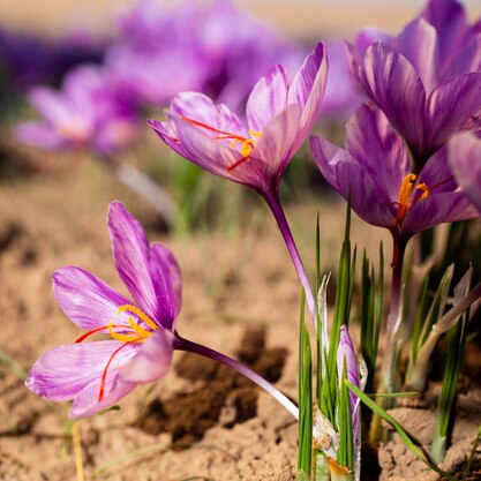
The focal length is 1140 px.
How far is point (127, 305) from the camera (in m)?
0.27
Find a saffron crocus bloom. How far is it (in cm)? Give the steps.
Pixel: (253, 135)
Edges: (260, 80), (313, 315)
Apparent span = sqrt((313 - 260)^2 + (315 - 80)^2) = 241 px
Physical span ≈ 5.5 cm
Depth = focal length * physical span / apparent span = 1140 * 5.5 / 241 = 26.0 cm
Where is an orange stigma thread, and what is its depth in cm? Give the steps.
Pixel: (122, 336)
Edges: (97, 400), (142, 312)
Apparent span = sqrt((142 - 97)^2 + (400 - 312)^2) = 99 px
Physical span ≈ 2.3 cm
Depth = focal length * physical span / apparent span = 1140 * 2.3 / 99 = 26.5 cm
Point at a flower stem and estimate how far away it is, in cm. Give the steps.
Pixel: (391, 332)
Edges: (380, 438), (400, 238)
Apparent span = sqrt((400 - 380)^2 + (438 - 238)^2) = 201 px
Physical span ≈ 4.9 cm
Depth = focal length * physical span / apparent span = 1140 * 4.9 / 201 = 27.8 cm
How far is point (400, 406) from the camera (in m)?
0.29
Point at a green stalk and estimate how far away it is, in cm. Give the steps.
Pixel: (449, 390)
Edges: (436, 463), (464, 314)
Apparent span = sqrt((464 - 436)^2 + (463 - 314)^2) = 152 px
Physical span ≈ 3.7 cm
Depth = focal length * physical span / apparent span = 1140 * 3.7 / 152 = 27.8 cm
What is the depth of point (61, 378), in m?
0.26
